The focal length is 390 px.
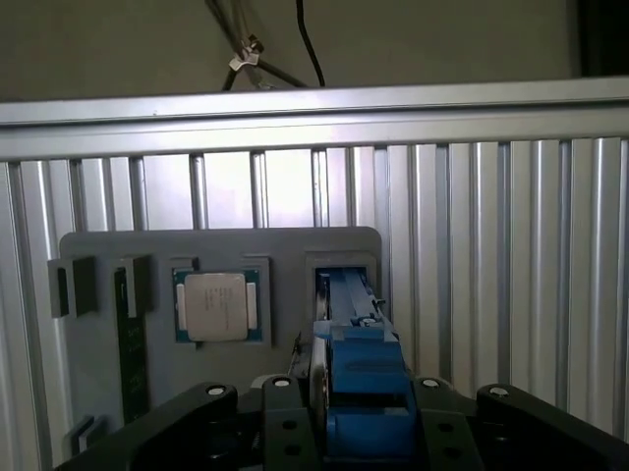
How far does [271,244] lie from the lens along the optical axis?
0.801 ft

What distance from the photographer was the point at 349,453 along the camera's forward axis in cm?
9.2

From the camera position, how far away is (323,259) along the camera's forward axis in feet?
0.746

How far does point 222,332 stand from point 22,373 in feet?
0.490

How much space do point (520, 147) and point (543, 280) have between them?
3.52 inches

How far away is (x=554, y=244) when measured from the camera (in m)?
0.253

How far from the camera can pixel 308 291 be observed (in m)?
0.233

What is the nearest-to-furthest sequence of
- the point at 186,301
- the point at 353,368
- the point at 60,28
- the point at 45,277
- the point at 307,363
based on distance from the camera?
the point at 353,368, the point at 307,363, the point at 186,301, the point at 45,277, the point at 60,28

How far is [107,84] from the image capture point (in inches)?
39.68

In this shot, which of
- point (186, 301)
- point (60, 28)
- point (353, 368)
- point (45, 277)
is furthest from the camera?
point (60, 28)

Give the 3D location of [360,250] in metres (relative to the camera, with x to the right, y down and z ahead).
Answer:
(0.027, 0.008, 0.241)

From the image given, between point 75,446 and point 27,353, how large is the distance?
7.4 cm

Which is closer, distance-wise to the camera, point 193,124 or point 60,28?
point 193,124

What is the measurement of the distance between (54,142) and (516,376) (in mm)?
344

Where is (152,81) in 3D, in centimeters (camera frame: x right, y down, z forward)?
(-43.0, -41.1, 100.5)

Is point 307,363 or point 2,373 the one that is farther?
point 2,373

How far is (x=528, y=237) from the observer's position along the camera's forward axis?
0.830ft

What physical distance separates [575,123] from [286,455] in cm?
27.2

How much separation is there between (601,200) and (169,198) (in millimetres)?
284

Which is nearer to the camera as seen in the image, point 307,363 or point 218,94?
point 307,363

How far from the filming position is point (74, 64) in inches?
39.66

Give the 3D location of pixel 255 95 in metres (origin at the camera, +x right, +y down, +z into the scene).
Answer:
(-0.039, -0.090, 0.243)

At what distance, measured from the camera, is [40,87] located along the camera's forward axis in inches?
39.84
